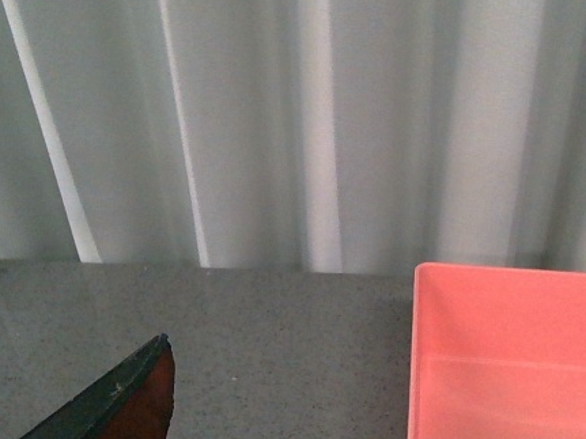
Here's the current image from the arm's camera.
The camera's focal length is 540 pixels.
Work out which of point x=95, y=59 and point x=336, y=8 is closer to the camera. -> Point x=336, y=8.
Work out which of point x=456, y=325 and point x=57, y=99 is closer to the camera. -> It's point x=456, y=325.
How far back from the lens is point x=375, y=132 (cm)? A rough figure will do. -> That's 58 cm.
